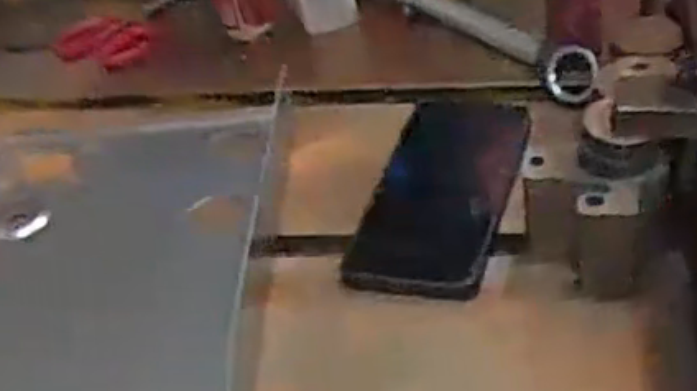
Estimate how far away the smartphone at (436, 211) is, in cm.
59.3
